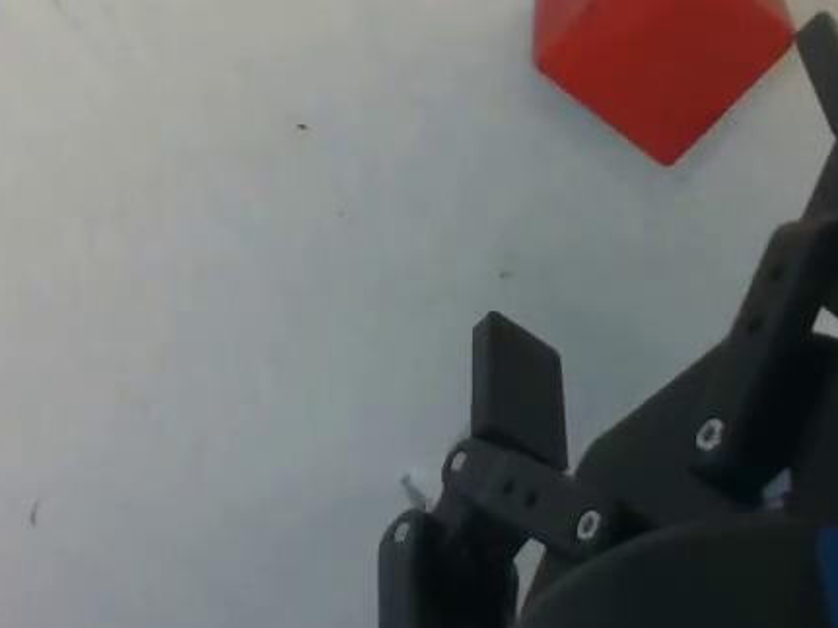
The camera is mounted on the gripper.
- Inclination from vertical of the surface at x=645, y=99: 89 deg
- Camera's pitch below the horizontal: 55 deg
